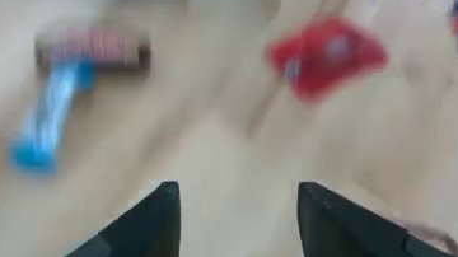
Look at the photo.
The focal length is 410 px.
If you cropped rows off the bottom of the photo one at a time, which of the lone blue-and-white bar at (x=47, y=126) or the brown bar at (x=94, y=46) would disappear first?
=> the lone blue-and-white bar
Suppose you stand behind the camera facing the same way. Which shoulder, right or left, is the brown bar at (x=94, y=46) farther from?
=> right
Treated as a south-up map, would the brown bar at (x=94, y=46) lie to the south of the lone blue-and-white bar at (x=47, y=126)?
=> yes
The lone blue-and-white bar at (x=47, y=126) would fall on which page of a book spread, left or right, if the image is printed mirrored?
=> right
